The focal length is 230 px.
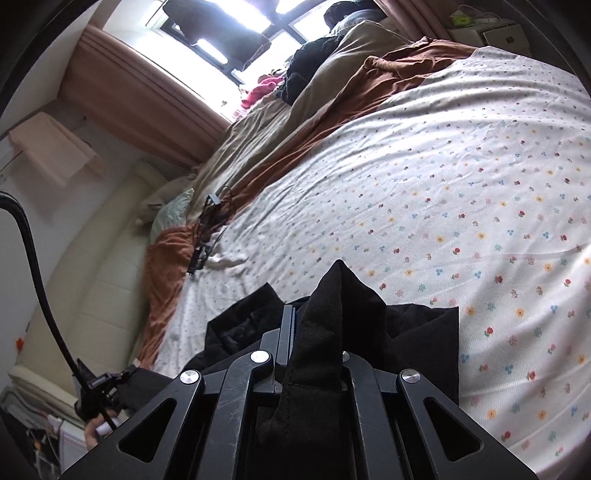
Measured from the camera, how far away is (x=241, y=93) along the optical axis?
1.815 meters

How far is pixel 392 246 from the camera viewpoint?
0.251 m

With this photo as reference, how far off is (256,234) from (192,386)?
0.514 metres

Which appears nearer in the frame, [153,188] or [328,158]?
[328,158]

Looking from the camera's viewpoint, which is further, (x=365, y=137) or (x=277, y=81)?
(x=277, y=81)

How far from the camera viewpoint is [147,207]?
120.0cm

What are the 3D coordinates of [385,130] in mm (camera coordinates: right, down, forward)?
(180, -256, 394)

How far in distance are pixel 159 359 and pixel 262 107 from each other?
140.0cm

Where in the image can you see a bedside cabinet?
(491, 29)

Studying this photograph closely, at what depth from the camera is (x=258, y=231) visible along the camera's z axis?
1.827ft

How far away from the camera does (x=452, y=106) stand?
279 millimetres

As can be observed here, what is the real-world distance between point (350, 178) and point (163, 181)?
5.698 feet

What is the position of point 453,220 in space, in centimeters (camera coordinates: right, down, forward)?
(16.9, -3.7, 20.5)

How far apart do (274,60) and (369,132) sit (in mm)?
1888

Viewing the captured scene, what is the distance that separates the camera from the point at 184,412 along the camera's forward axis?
0.051 metres

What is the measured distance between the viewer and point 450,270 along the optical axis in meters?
0.182

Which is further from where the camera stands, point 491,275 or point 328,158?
point 328,158

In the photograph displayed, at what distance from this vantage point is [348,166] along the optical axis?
423mm
